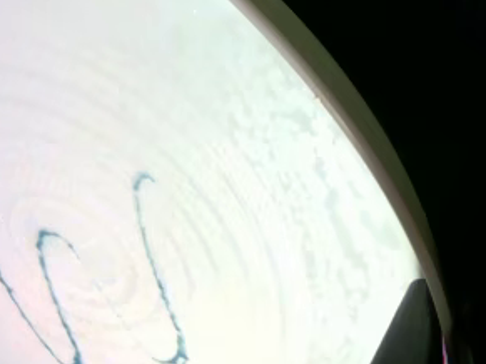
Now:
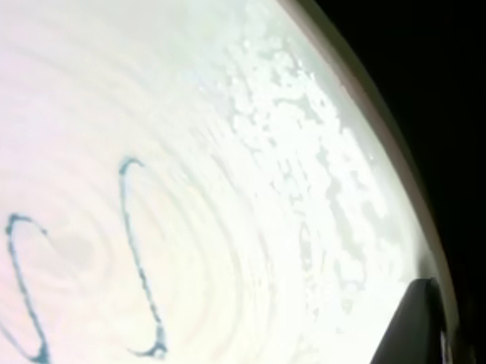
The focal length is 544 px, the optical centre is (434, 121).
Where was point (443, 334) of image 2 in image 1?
on the gripper
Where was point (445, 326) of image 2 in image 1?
on the gripper
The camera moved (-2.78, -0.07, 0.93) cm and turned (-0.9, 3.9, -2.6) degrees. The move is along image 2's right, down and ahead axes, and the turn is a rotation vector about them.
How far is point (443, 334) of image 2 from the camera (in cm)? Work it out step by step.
Match in image 1: it moves with the camera, so can't triangulate
Depth by eye ≈ 7.4 cm
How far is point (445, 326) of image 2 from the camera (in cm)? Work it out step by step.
Match in image 1: it moves with the camera, so can't triangulate
Depth by eye ≈ 7.6 cm
